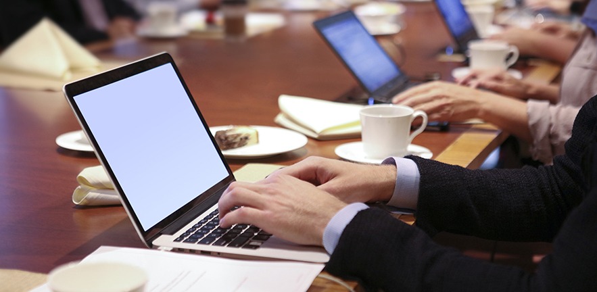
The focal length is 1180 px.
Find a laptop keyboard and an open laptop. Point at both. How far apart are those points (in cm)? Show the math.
Laptop keyboard: pixel (224, 234), depth ≈ 154.5 cm
Open laptop: pixel (166, 162), depth ≈ 161.9 cm
Gap in the image plane ≈ 12.5 cm
Depth gap = 161.9 - 154.5 = 7.4 cm
Straight-line distance = √(gap in the image plane² + depth gap²) = √(12.5² + 7.4²) = 14.5 cm
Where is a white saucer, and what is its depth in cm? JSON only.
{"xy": [360, 157], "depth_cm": 189.6}
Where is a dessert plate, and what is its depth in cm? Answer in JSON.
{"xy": [266, 142], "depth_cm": 197.9}
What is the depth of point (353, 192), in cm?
163.9
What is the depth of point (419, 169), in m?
1.690
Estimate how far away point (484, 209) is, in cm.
171.9
